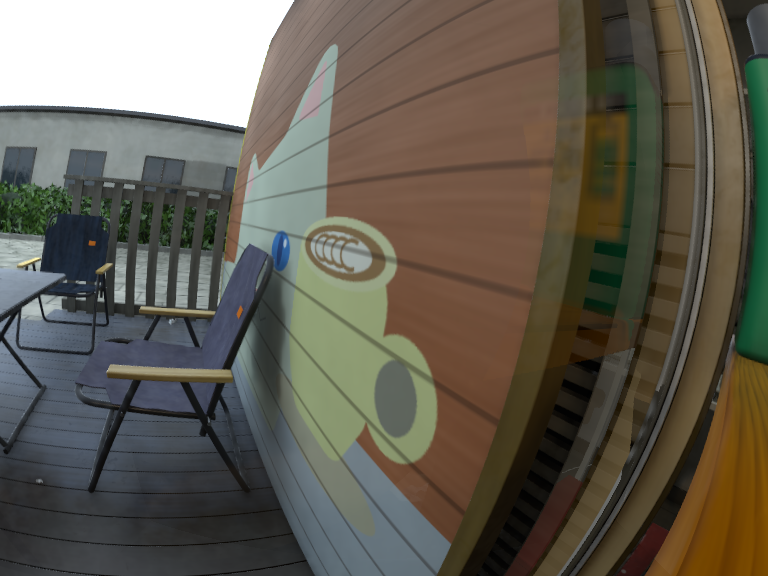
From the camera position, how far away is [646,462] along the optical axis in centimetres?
28.6

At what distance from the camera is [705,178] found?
0.234 m

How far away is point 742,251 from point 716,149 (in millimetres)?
119

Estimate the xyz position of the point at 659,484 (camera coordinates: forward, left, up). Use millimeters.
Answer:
(267, -325, -232)

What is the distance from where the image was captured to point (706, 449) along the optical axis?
85mm

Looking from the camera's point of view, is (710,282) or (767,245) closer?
(767,245)

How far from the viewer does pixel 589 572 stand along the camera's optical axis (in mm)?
304

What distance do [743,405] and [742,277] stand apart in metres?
0.282

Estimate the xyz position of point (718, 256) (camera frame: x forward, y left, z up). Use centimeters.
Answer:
(24.6, -36.1, 3.4)

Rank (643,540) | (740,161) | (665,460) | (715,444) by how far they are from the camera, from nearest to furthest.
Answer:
(715,444) → (740,161) → (665,460) → (643,540)

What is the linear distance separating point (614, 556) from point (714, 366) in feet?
0.914

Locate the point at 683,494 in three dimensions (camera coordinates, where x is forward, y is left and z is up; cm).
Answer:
(100.1, -145.3, -100.2)

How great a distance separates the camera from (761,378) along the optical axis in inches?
4.66

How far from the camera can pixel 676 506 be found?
99.6cm

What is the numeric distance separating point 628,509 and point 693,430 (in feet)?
0.430

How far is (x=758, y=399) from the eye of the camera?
0.083m

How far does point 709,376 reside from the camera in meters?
0.245

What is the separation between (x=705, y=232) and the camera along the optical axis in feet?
0.806

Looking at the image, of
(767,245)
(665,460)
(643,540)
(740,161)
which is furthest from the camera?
(643,540)

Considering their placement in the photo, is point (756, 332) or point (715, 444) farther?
point (756, 332)

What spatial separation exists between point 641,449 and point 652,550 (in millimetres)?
509

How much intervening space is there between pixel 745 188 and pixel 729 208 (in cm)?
3.3

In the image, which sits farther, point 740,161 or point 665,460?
point 665,460
